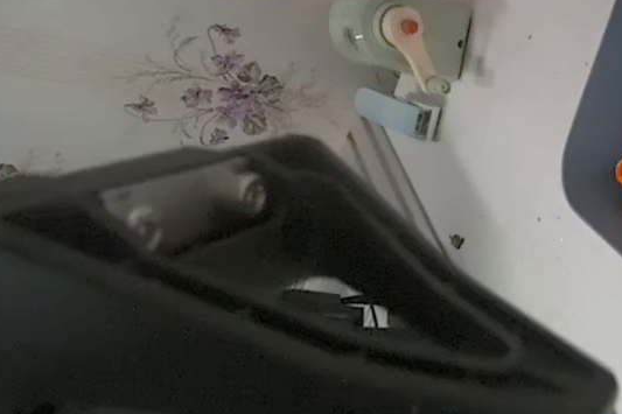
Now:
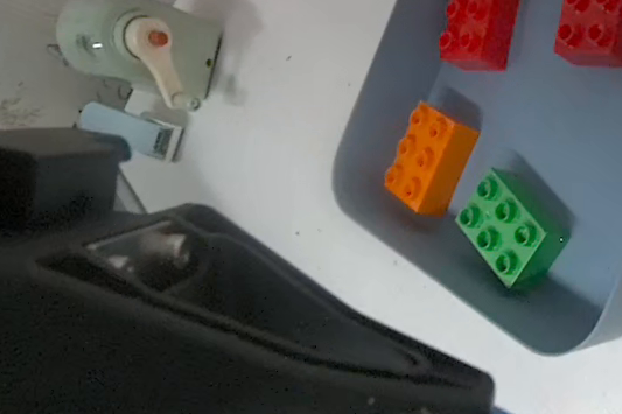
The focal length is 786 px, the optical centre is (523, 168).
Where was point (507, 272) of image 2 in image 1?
out of view
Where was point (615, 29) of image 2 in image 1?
out of view
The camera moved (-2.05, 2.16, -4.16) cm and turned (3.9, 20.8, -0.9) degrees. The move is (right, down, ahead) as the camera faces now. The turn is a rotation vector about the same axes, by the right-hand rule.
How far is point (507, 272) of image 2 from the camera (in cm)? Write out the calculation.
In image 1: out of view, so can't triangulate
Depth by eye ≈ 35.9 cm
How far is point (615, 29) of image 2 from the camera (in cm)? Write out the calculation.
In image 1: out of view, so can't triangulate
Depth by eye ≈ 35.1 cm
